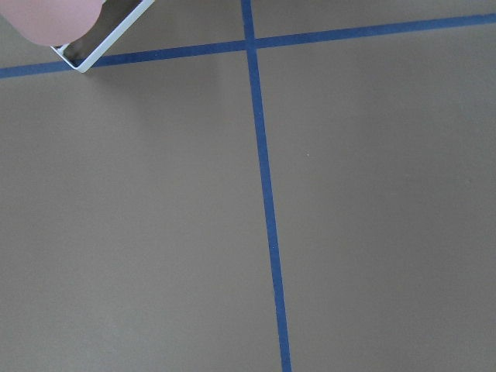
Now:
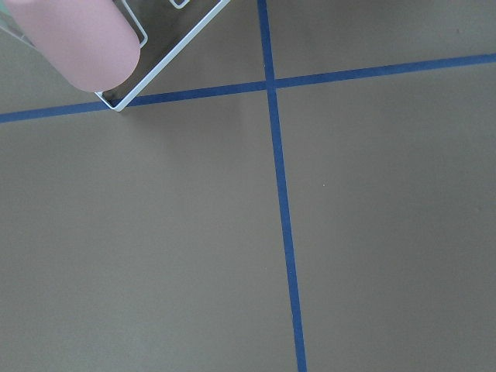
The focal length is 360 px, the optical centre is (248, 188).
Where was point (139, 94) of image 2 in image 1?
[106, 54]
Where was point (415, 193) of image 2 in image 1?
[403, 162]
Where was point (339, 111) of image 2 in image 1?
[324, 74]
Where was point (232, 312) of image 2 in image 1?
[210, 290]
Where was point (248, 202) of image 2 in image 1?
[226, 173]
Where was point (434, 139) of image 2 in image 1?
[423, 105]
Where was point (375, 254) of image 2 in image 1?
[360, 227]
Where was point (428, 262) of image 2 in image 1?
[415, 234]
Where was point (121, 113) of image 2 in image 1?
[86, 75]
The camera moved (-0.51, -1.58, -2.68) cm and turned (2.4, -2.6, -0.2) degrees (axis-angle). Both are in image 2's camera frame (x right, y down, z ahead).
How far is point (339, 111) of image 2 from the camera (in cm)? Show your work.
In image 1: (324, 74)
Lens distortion: small
With the camera's turn undone = (324, 74) rotated by (-2.4, 2.6, 0.2) degrees = (341, 90)
Disparity in y = 90 - 111 = -21 px
Pixels from centre = 90 - 188 = -98 px
Depth = (focal length · move down - pixels from centre · move ahead) / disparity = (360 · (-1.58) - (-98) · (-2.68)) / (-21) = (-568.8 - 262.64) / (-21) = -831.44 / (-21) = 39.6 cm
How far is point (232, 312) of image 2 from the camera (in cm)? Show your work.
In image 1: (210, 290)
Lens distortion: small
With the camera's turn undone = (210, 290) rotated by (-2.4, 2.6, 0.2) degrees = (226, 306)
Disparity in x = 226 - 232 = -6 px, too small to triangulate
Depth by eye ≈ 39.6 cm
